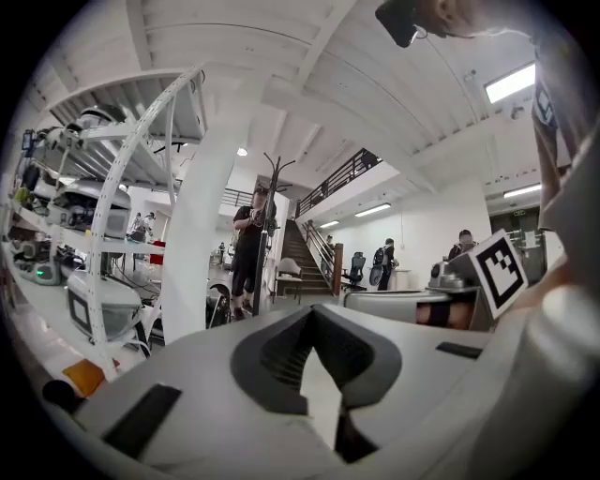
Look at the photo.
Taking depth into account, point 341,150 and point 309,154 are 129 cm apart.
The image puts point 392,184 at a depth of 223 cm.
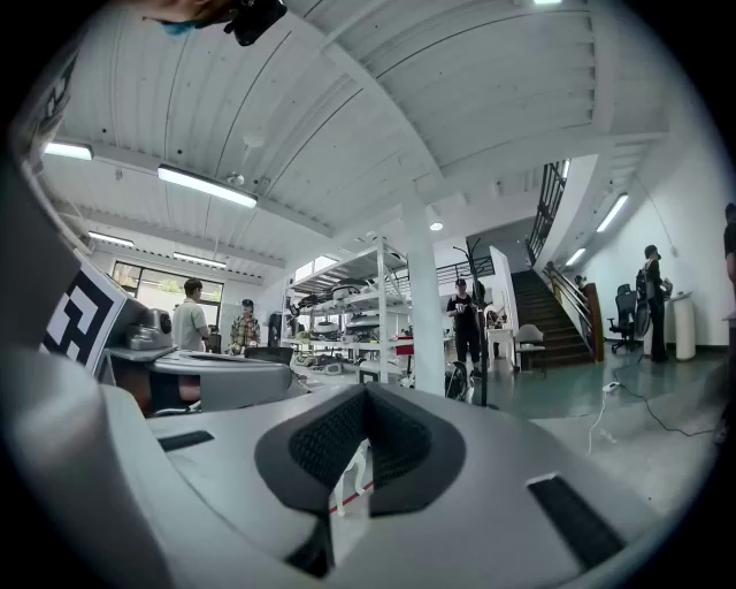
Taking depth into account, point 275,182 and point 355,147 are 97 cm apart.
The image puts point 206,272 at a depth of 357 cm.
